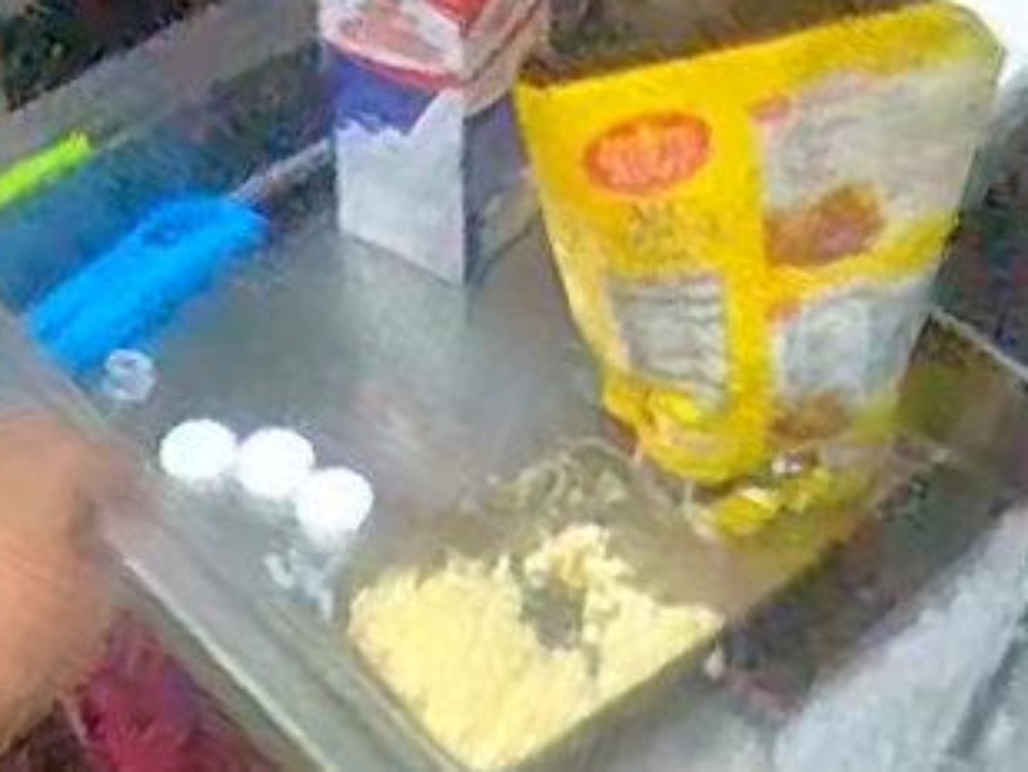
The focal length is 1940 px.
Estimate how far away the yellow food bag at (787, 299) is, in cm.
70.7
